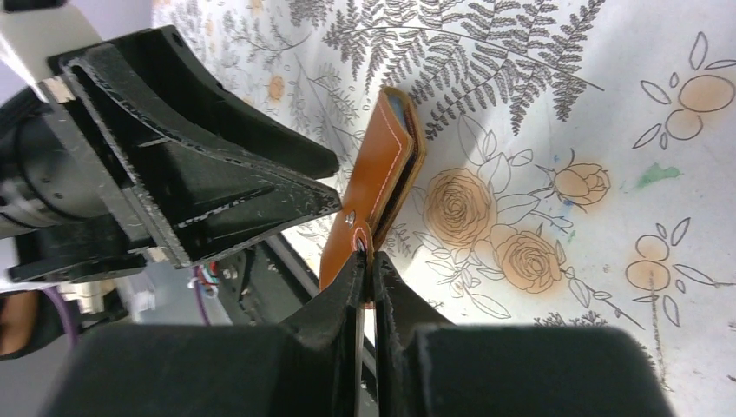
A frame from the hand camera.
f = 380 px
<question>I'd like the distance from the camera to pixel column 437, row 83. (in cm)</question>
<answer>18.0 cm.</answer>
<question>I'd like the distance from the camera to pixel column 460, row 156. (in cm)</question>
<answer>17.7 cm.</answer>
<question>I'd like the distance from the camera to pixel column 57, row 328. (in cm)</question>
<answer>127.3 cm.</answer>
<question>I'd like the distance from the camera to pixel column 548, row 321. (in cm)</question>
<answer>15.8 cm.</answer>
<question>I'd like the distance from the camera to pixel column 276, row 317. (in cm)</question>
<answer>32.8 cm.</answer>
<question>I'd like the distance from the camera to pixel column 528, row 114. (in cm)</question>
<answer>15.2 cm.</answer>
